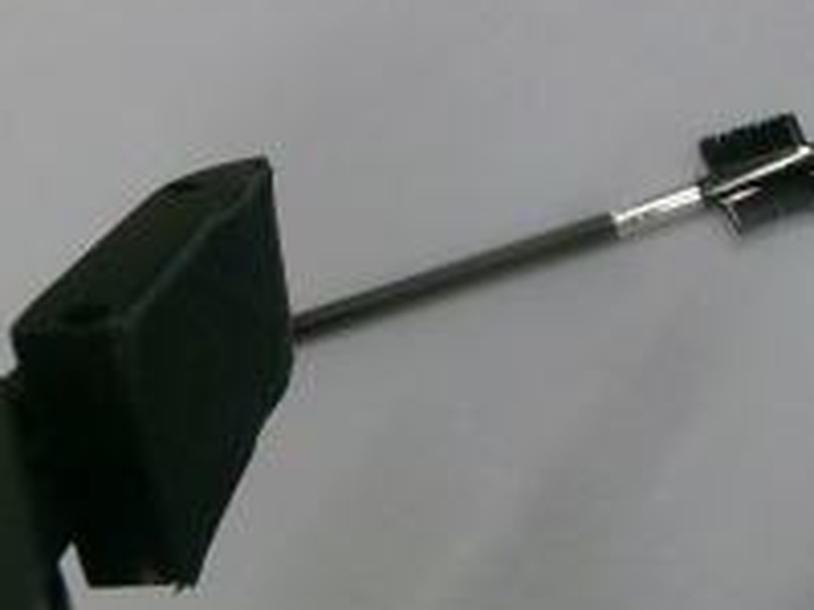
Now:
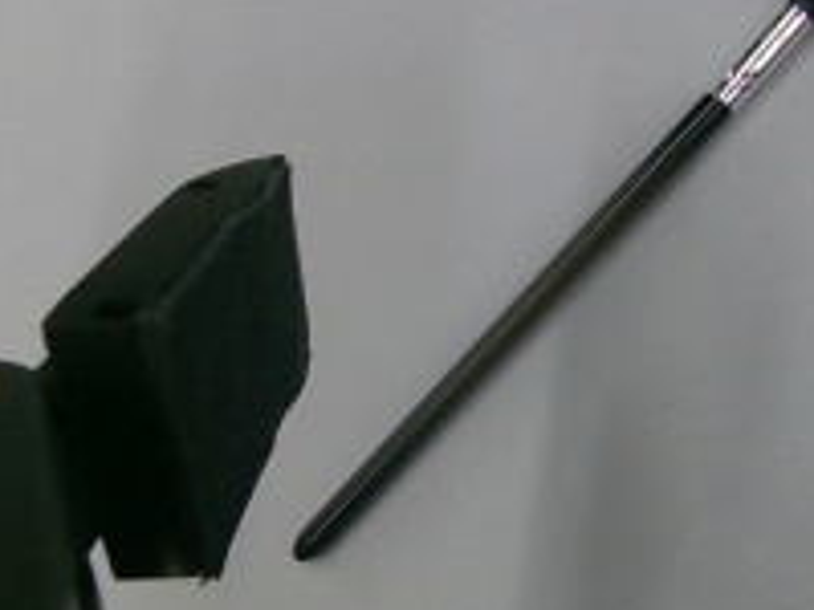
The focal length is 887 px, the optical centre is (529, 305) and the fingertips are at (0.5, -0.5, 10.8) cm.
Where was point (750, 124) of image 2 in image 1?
[628, 247]
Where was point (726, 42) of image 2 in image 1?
[648, 183]
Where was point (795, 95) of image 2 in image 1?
[670, 246]
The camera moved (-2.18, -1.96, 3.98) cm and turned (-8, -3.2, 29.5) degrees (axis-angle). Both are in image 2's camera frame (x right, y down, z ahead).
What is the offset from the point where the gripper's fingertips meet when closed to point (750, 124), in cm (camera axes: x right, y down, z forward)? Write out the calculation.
Same point in image 1: (628, 247)
Lens distortion: small
With the camera's turn undone = (628, 247) rotated by (8, 3.2, -29.5) degrees = (605, 70)
Parallax in x = 605 - 750 = -145 px
Pixels from centre = 605 - 529 = 76 px
Depth = (focal length * move right - pixels from centre * move ahead) / parallax = (887 * (-2.18) - 76 * 3.98) / (-145) = (-1933.66 - 302.48) / (-145) = -2236.14 / (-145) = 15.4 cm
Right of the camera = (x - centre x) * depth / focal length = (750 - 529) * 15.4 / 887 = 3.8 cm
Down from the camera = (y - centre y) * depth / focal length = (124 - 305) * 15.4 / 887 = -3.1 cm
From the fingertips = (right, down, depth) - fingertips = (3.8, -3.1, 15.4) - (0.5, -0.5, 10.8) = (3.3, -2.6, 4.6) cm
Would the fingertips close on that exact spot? no
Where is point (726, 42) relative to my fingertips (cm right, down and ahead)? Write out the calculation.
Same point in image 1: (648, 183)
Lens distortion: small
With the camera's turn undone = (648, 183) rotated by (8, 3.2, -29.5) degrees = (591, 0)
Parallax in x = 591 - 726 = -135 px
Pixels from centre = 591 - 529 = 62 px
Depth = (focal length * move right - pixels from centre * move ahead) / parallax = (887 * (-2.18) - 62 * 3.98) / (-135) = (-1933.66 - 246.76) / (-135) = -2180.42 / (-135) = 16.2 cm
Right of the camera = (x - centre x) * depth / focal length = (726 - 529) * 16.2 / 887 = 3.6 cm
Down from the camera = (y - centre y) * depth / focal length = (42 - 305) * 16.2 / 887 = -4.8 cm
From the fingertips = (right, down, depth) - fingertips = (3.6, -4.8, 16.2) - (0.5, -0.5, 10.8) = (3.1, -4.3, 5.4) cm
Would the fingertips close on that exact spot? no
